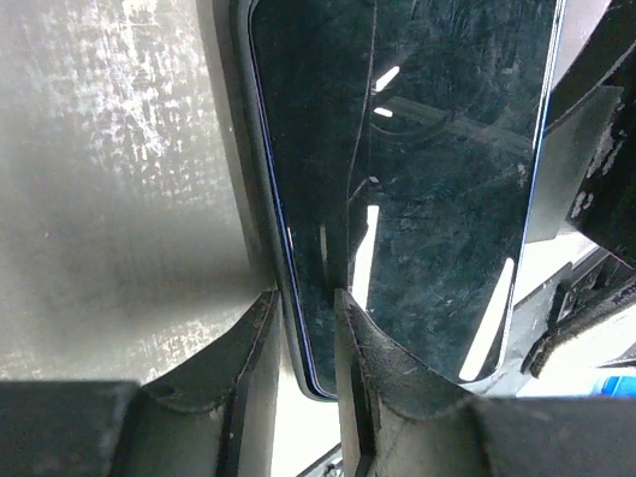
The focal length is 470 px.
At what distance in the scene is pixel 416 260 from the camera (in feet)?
0.54

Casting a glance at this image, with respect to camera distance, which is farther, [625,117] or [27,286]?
[625,117]

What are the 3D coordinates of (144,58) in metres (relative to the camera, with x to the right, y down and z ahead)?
(-0.037, -0.038, 0.099)

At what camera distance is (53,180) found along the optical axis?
0.312 ft

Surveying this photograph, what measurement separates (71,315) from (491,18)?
0.444 ft

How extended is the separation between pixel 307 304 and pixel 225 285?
29 mm

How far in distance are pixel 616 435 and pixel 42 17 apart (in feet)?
0.34

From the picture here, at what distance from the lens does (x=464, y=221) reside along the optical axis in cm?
16.3

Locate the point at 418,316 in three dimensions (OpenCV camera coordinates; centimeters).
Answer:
(3.8, 2.9, 17.7)

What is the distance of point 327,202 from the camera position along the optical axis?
5.49 inches

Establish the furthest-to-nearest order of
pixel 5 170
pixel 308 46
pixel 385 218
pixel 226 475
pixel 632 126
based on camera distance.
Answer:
pixel 632 126 > pixel 385 218 > pixel 308 46 > pixel 5 170 > pixel 226 475

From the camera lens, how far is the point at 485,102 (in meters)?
0.14

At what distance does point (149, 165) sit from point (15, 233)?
0.104ft

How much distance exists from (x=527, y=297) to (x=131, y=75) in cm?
32.5

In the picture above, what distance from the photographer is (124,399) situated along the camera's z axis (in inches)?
1.31

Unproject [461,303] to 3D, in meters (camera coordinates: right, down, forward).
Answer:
(0.054, 0.025, 0.180)

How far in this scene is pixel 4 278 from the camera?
0.10 meters

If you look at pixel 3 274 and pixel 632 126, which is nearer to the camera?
pixel 3 274

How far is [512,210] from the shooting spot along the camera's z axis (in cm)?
16.9

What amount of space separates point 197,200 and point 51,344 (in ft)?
0.16

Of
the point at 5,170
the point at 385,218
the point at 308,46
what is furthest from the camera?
the point at 385,218

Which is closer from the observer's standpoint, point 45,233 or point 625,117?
point 45,233

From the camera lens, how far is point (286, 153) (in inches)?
4.99
